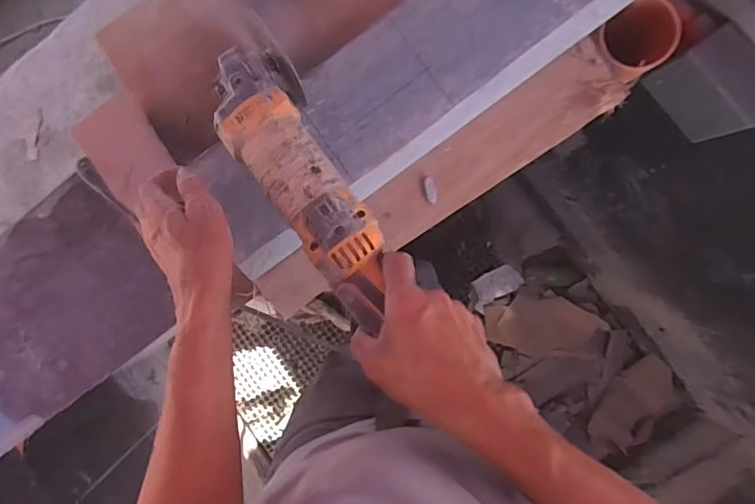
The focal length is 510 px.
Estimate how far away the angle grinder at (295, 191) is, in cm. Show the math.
Endpoints: (227, 50), (380, 329)
Physical size ~ 29.1 cm
Size in pixels = sqrt((380 - 227)**2 + (329 - 50)**2) = 318 px
Depth = focal length * physical size / size in pixels = 510 * 29.1 / 318 = 46.7 cm
